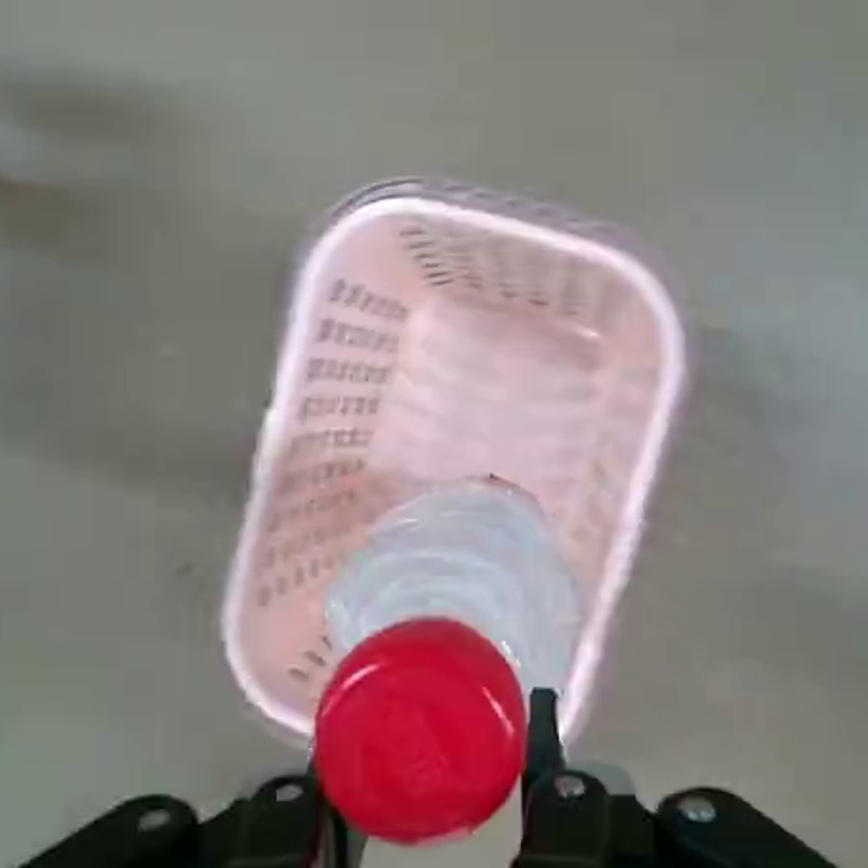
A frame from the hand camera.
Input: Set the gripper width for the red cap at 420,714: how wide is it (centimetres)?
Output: 3.1
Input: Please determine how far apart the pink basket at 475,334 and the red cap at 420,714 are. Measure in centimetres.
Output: 43.9
